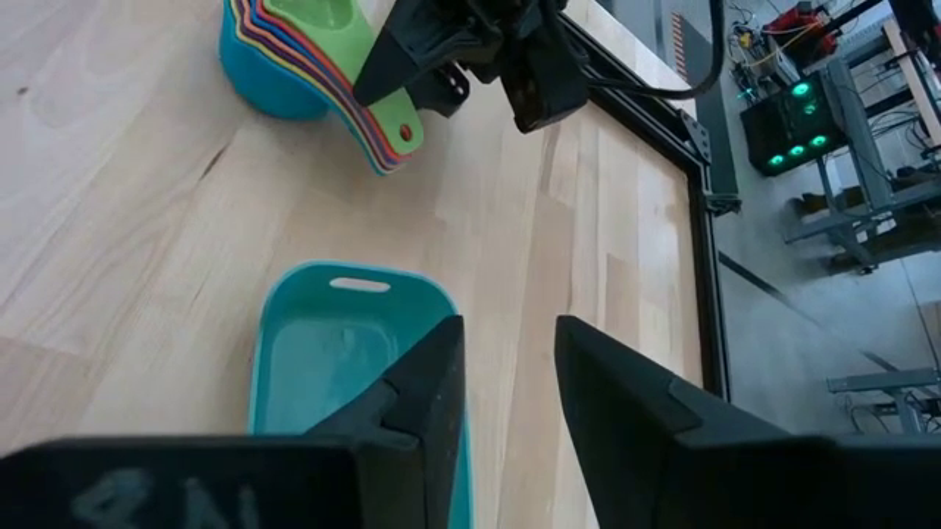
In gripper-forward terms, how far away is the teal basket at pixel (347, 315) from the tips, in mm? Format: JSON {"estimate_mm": 163}
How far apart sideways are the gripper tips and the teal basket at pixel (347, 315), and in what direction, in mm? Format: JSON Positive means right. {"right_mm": -86}
